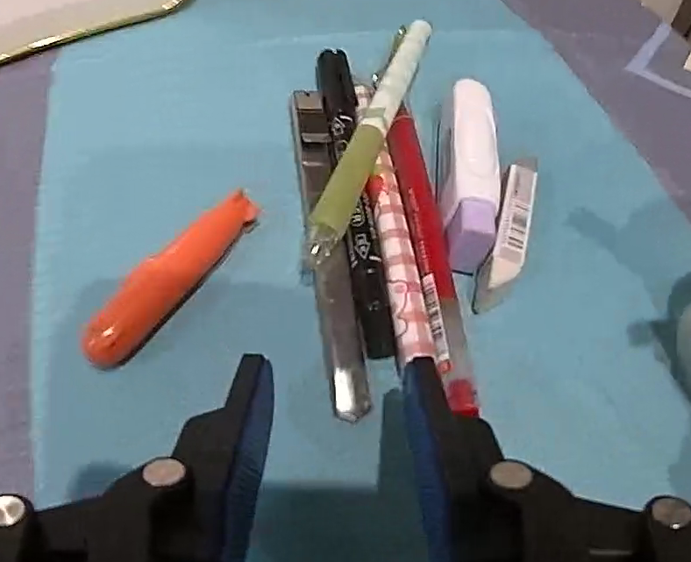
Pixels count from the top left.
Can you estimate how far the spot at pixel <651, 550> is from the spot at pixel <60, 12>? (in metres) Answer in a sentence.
The estimated distance from the spot at pixel <651, 550> to the spot at pixel <60, 12> is 0.278 m.

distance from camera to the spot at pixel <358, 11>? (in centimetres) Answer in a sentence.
Measured from the camera, the spot at pixel <358, 11> is 25.4 cm away.

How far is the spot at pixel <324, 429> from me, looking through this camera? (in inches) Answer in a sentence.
Along the camera's viewing axis, the spot at pixel <324, 429> is 5.3 in out.

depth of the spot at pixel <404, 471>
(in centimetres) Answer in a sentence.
Seen from the camera, the spot at pixel <404, 471> lies at a depth of 13.2 cm.

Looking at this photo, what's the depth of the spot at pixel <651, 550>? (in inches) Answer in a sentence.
The spot at pixel <651, 550> is at a depth of 2.4 in.

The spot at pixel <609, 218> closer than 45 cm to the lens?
yes

